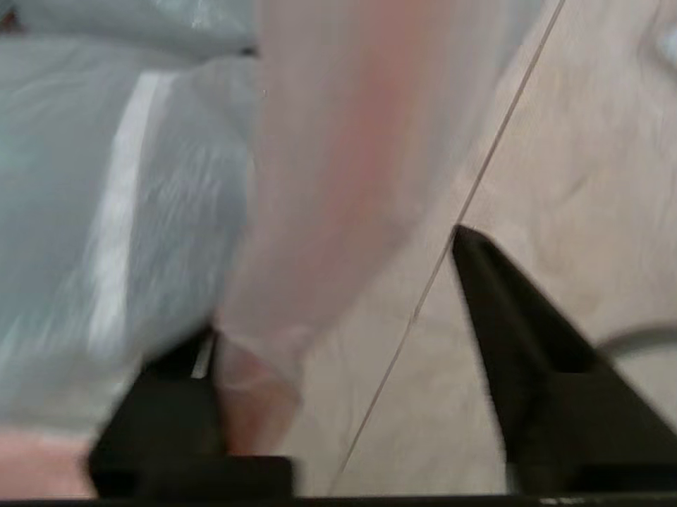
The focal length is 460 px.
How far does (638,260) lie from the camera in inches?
14.53

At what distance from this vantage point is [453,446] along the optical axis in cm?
39.9

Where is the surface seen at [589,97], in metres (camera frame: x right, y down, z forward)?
(0.185, -0.116, 0.345)

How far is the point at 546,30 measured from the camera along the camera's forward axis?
335 millimetres

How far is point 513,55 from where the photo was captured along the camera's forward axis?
1.115ft

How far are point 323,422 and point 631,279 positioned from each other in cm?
27.9

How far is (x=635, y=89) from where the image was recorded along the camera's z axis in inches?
13.53

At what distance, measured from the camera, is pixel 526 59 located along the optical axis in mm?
340

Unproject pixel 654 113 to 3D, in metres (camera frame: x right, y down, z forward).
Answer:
(0.234, -0.104, 0.347)

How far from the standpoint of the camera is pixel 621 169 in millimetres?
355

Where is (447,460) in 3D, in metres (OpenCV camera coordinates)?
(0.095, 0.183, 0.402)

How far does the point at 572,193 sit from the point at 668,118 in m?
0.086

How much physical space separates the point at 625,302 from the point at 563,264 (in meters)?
0.061

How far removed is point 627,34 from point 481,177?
0.142 meters

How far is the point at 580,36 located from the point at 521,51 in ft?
0.137

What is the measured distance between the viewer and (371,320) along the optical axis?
1.249ft

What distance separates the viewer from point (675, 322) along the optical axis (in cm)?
37.8

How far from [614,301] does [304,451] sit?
0.951ft
